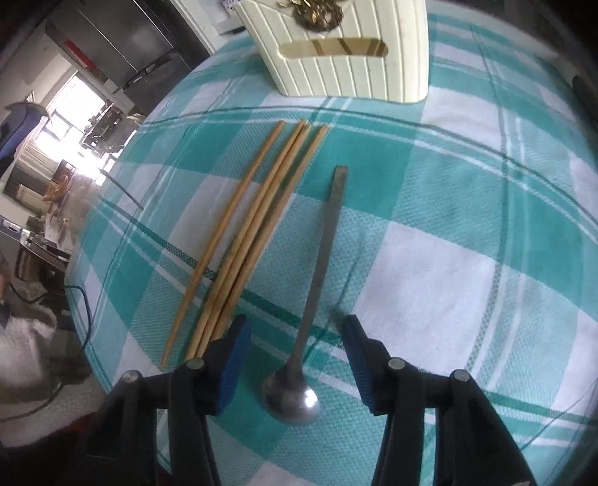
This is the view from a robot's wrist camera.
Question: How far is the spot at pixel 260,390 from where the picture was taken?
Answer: 4.9 in

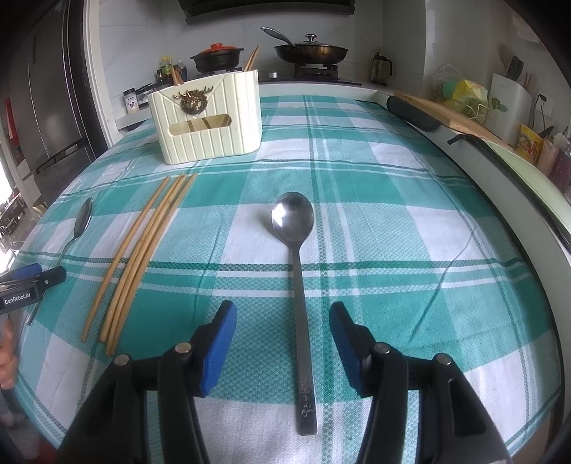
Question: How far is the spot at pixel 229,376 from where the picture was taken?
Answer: 4.3 in

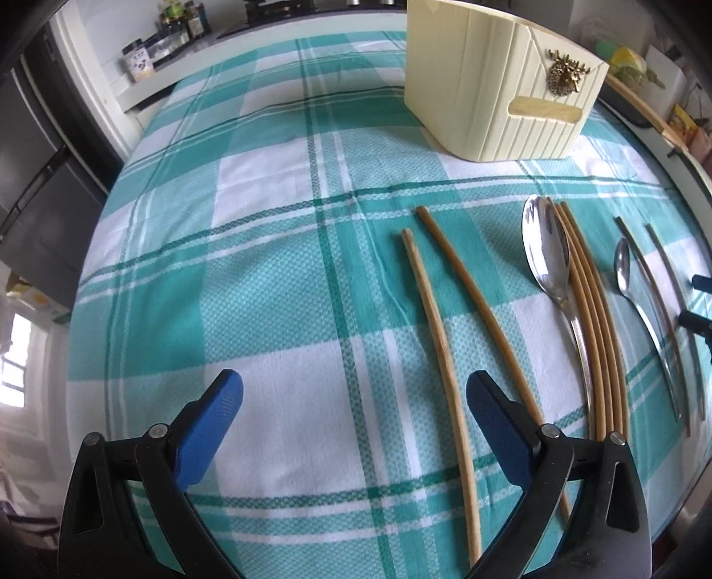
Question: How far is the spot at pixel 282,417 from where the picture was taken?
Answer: 4.8 in

